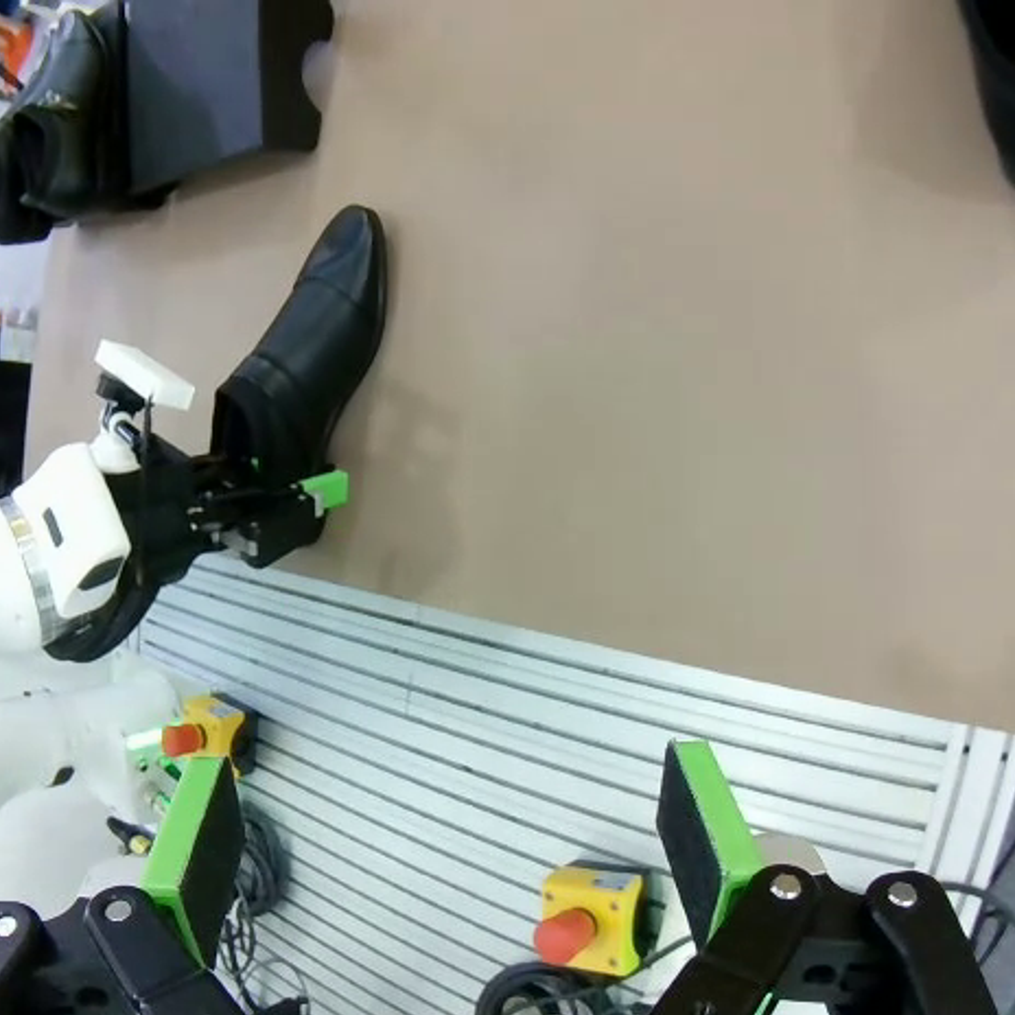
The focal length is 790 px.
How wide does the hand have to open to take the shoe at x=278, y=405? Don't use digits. Seventy-eight millimetres
